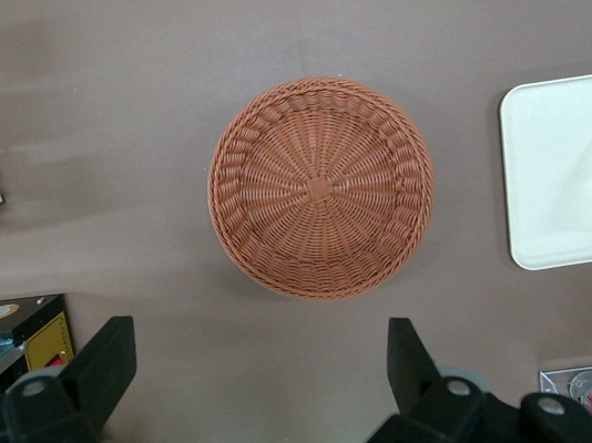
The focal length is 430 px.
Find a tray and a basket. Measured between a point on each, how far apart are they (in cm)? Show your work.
Tray: at (554, 170), depth ≈ 60.6 cm
Basket: at (319, 203), depth ≈ 60.3 cm
Offset across the image ≈ 33.7 cm
Depth offset = 60.6 − 60.3 = 0.3 cm
Straight-line distance = √(offset across the image² + depth offset²) = √(33.7² + 0.3²) = 33.7 cm
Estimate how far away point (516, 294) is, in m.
0.633
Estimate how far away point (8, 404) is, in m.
0.098
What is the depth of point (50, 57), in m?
0.587
